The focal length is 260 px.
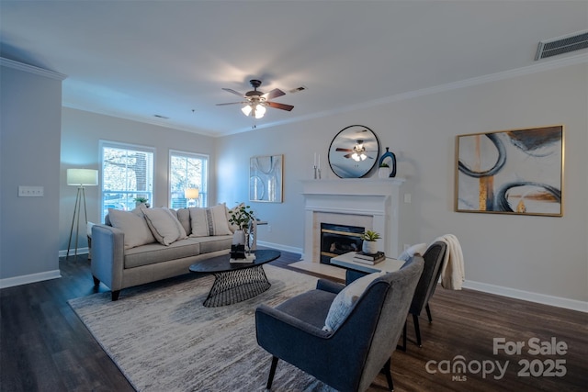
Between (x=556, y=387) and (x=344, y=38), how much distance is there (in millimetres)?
3109

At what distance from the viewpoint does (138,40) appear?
8.62 feet

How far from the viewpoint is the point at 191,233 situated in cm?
400

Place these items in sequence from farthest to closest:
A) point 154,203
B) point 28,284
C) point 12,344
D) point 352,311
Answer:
point 154,203, point 28,284, point 12,344, point 352,311

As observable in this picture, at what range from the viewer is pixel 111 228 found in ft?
9.77

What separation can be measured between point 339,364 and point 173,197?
5.83 meters

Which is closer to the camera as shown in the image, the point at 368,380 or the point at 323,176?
the point at 368,380

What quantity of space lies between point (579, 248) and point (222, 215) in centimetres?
445

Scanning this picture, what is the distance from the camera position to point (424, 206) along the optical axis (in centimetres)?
369

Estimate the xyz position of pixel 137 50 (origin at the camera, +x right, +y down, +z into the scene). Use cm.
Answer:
(-168, -156, 282)

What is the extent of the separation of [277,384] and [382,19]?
114 inches

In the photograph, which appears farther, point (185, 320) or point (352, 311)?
point (185, 320)

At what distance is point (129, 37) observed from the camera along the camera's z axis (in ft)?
8.44

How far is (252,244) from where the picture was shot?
3977 mm

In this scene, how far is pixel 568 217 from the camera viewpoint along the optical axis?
2.83 metres

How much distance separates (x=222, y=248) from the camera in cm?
388

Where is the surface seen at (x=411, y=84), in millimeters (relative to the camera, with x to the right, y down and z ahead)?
(1588, -1507, 3566)

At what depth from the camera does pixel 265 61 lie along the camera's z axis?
9.77ft

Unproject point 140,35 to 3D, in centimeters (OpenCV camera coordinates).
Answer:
(-149, -155, 254)

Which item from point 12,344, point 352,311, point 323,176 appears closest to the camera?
point 352,311

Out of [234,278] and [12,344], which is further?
[234,278]

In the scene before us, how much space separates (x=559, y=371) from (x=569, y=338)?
0.61m

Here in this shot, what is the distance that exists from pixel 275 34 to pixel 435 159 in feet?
8.60
